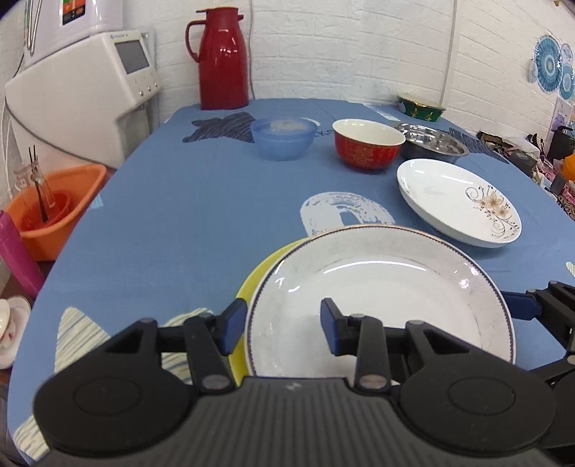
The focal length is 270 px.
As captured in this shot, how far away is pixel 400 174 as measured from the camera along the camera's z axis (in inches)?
12.07

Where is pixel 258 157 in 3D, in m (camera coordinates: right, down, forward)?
(-0.058, -0.123, 0.389)

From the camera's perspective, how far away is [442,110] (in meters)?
0.656

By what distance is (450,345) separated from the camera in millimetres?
74

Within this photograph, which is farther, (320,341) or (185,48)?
(185,48)

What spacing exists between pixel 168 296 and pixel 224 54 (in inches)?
24.72

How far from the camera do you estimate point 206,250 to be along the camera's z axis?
0.236m

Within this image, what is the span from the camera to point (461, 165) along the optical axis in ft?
1.412

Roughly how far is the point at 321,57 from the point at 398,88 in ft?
0.920

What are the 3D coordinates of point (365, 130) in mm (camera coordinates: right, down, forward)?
(109, -174, 395)

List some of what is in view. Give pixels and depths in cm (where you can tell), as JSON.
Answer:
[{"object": "blue tablecloth", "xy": [180, 216], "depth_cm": 27.3}, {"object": "yellow-green plate", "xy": [257, 278]}, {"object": "grey-rimmed plate", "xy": [381, 298], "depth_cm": 18.3}, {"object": "small white floral dish", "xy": [9, 329]}]

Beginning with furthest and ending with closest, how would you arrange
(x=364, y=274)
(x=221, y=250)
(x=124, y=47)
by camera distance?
(x=124, y=47) → (x=221, y=250) → (x=364, y=274)

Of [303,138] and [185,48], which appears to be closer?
[303,138]

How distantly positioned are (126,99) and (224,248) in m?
0.509

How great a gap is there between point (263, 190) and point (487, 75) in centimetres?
105.7

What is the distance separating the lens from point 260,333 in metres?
0.144

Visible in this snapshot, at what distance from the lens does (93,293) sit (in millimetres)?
185

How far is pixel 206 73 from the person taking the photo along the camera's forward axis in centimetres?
56.6
